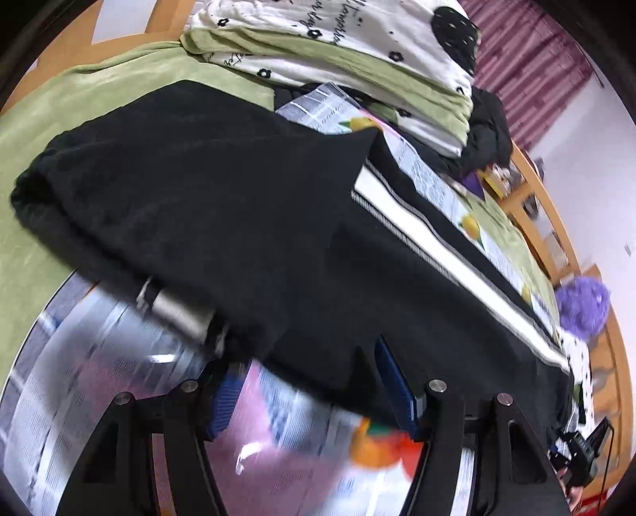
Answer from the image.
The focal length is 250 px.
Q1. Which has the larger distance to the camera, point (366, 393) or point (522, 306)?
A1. point (522, 306)

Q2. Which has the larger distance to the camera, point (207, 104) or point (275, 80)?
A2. point (275, 80)

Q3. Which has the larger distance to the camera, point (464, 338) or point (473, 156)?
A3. point (473, 156)

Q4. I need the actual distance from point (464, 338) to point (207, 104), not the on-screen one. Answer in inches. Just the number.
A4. 13.6

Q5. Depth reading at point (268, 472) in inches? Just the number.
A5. 3.3

